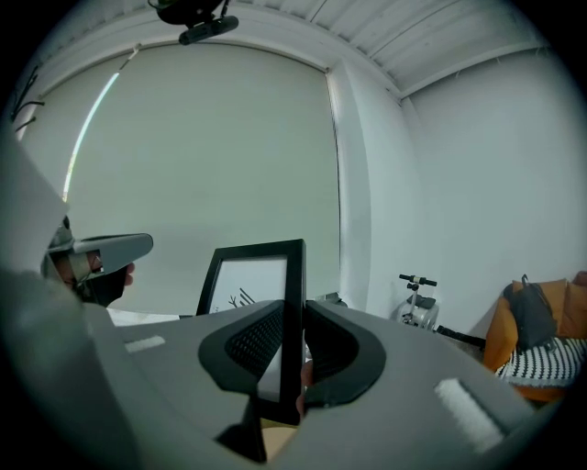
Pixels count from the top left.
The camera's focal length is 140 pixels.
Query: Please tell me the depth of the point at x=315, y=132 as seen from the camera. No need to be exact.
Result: ~29 inches
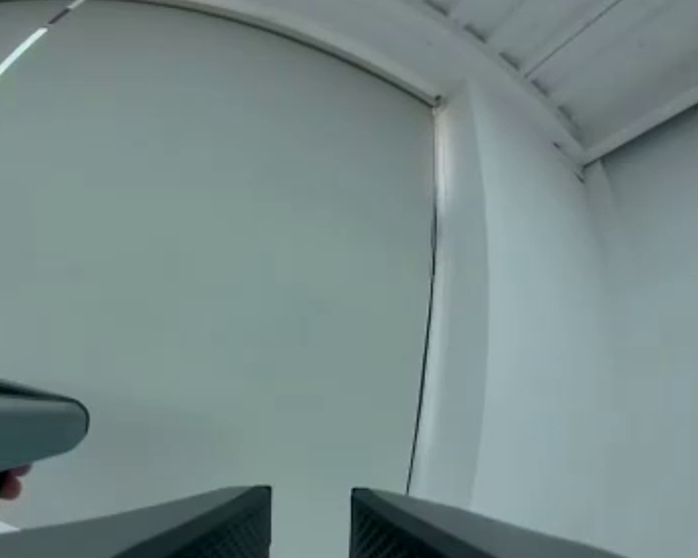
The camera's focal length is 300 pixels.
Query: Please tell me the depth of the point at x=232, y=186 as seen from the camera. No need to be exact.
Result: ~31 inches
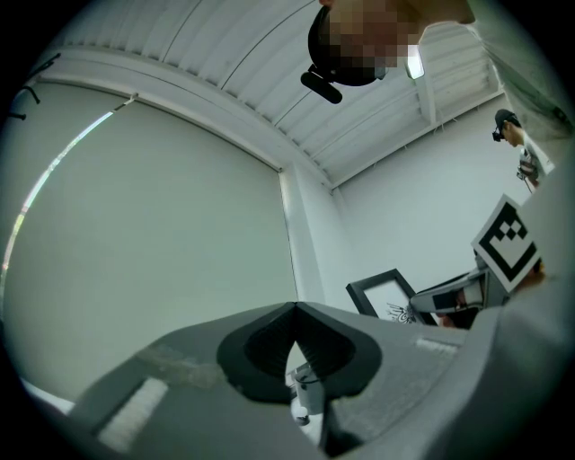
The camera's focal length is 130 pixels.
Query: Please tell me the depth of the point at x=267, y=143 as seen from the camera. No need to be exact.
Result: ~50 inches
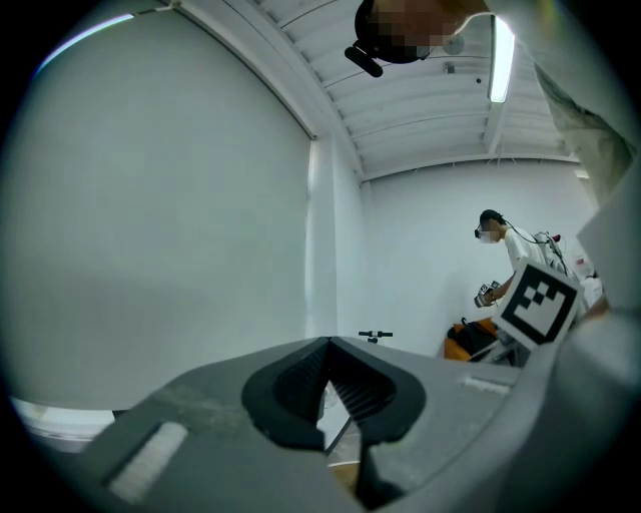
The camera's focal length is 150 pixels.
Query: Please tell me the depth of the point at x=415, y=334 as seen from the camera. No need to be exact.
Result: ~55 inches
